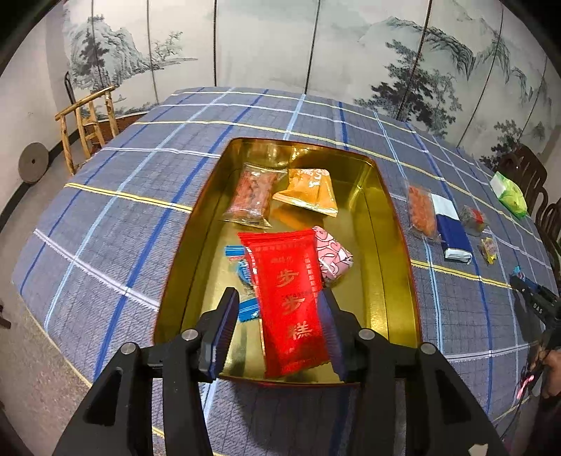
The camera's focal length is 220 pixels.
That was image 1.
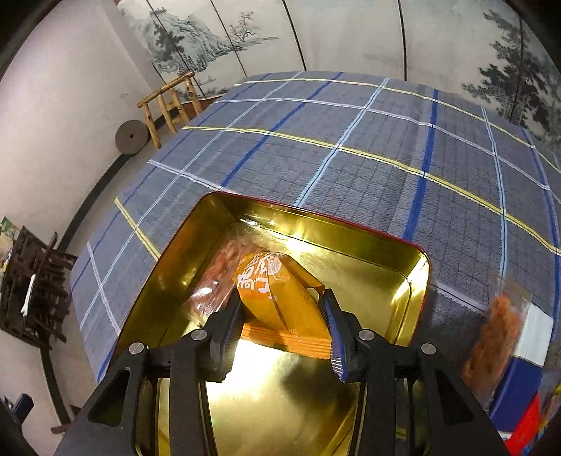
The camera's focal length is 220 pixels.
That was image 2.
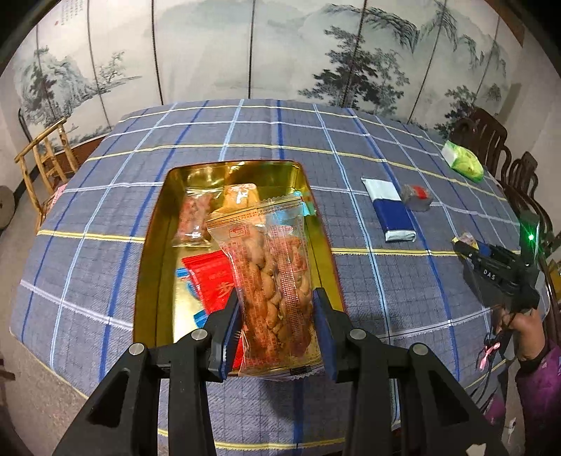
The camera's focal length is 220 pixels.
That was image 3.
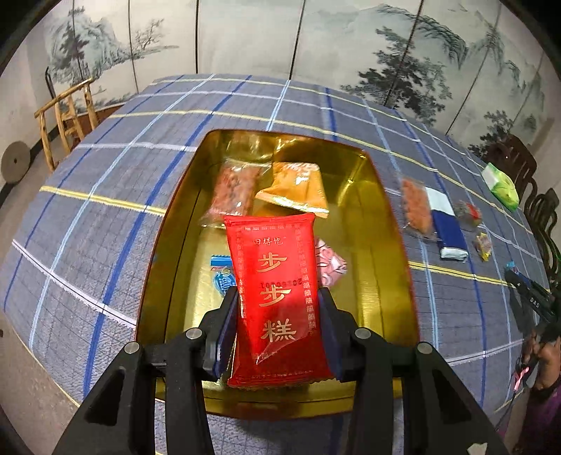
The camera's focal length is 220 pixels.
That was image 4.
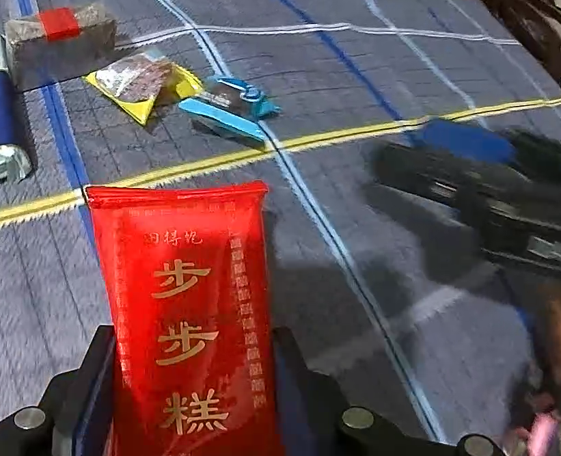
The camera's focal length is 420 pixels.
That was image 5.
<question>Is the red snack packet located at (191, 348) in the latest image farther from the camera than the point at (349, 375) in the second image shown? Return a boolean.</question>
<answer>true</answer>
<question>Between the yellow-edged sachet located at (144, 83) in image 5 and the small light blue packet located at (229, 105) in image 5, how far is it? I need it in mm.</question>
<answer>47 millimetres</answer>
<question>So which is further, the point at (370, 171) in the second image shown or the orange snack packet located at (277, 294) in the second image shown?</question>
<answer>the point at (370, 171) in the second image shown</answer>
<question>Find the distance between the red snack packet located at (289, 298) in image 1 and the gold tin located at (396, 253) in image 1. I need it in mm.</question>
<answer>103 millimetres</answer>
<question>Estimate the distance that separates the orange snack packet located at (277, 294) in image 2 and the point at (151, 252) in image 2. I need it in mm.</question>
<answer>208 millimetres</answer>
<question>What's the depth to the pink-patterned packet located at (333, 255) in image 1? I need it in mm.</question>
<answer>175 millimetres</answer>
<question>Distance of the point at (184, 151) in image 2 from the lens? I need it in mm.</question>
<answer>338 millimetres</answer>
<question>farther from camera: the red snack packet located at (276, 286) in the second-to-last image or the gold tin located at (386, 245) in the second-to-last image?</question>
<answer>the gold tin</answer>
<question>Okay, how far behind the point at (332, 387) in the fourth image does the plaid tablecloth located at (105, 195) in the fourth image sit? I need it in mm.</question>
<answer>66 millimetres</answer>
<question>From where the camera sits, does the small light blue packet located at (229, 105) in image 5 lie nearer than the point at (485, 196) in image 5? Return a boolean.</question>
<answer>false</answer>
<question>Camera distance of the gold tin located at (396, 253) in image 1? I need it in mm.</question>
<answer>170 millimetres</answer>
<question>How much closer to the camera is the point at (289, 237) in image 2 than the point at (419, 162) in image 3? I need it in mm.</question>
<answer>237 millimetres</answer>
